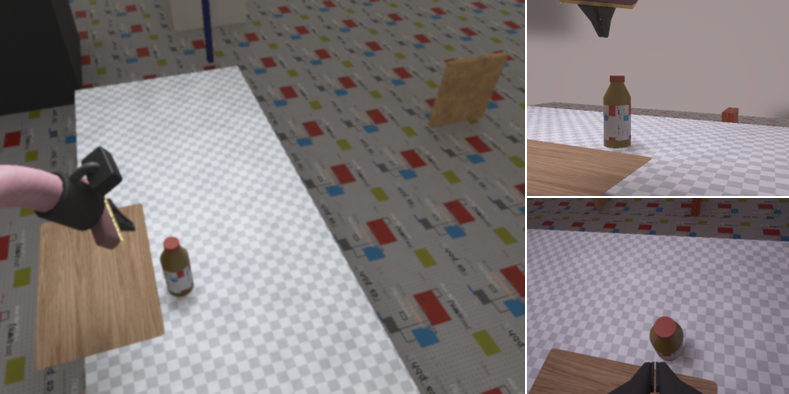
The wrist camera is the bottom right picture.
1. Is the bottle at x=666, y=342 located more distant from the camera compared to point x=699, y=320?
No.
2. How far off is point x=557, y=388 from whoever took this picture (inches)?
Roughly 12.3 in.
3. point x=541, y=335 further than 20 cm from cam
Yes.
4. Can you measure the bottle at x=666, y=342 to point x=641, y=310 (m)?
Around 0.170 m, point to point.
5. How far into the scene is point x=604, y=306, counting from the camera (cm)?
39.8 cm or so.
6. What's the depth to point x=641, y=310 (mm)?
I'd say 381 mm.
